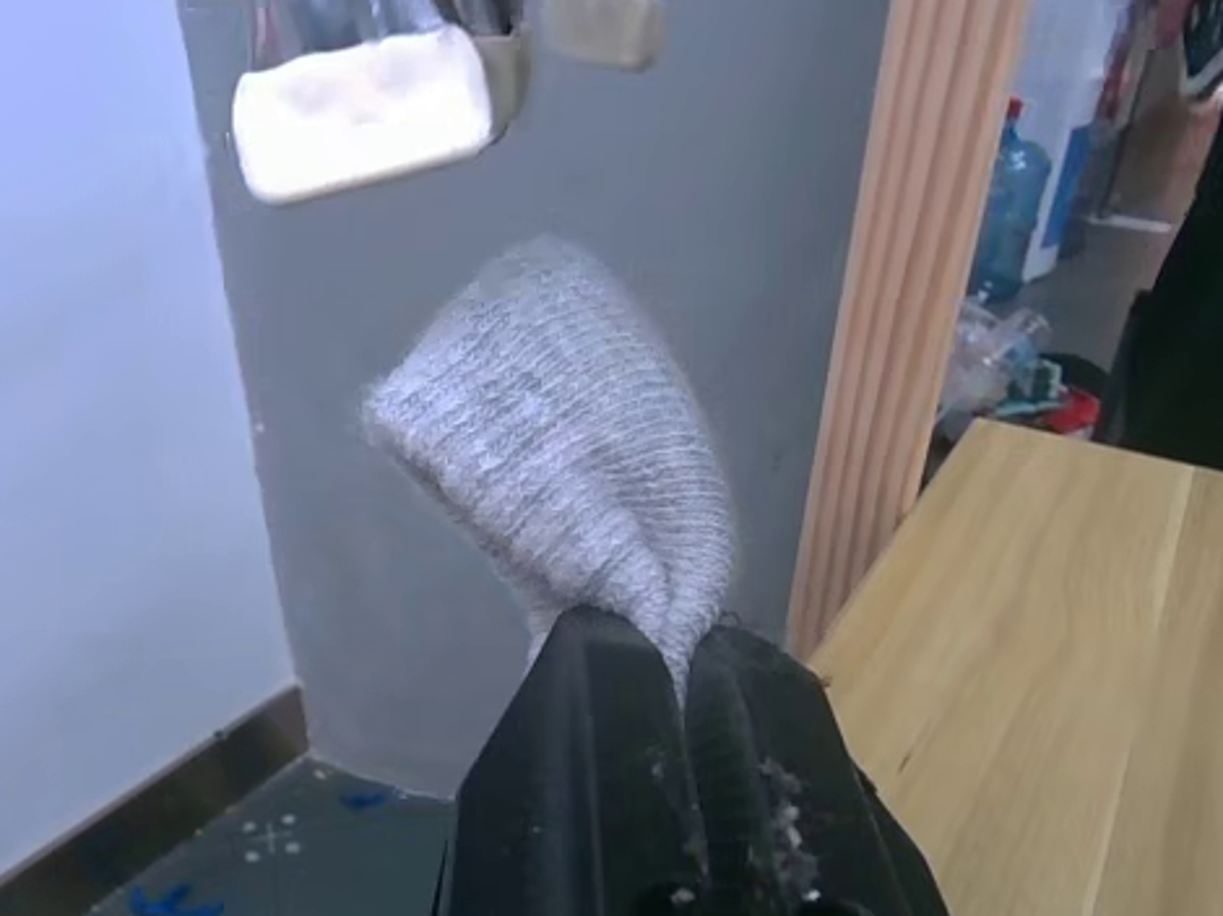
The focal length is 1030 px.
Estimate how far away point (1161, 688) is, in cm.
31.7
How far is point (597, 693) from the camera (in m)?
0.074
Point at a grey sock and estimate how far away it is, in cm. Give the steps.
Position in the image: (542, 409)
Edge pixels: (489, 556), (688, 392)
Span in the image = √((688 − 489)² + (556 − 392)²) = 258 px
Actual span ≈ 2.6 cm
Depth = focal length × actual span / span in the image = 1030 × 2.6 / 258 = 10.4 cm
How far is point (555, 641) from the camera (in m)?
0.083
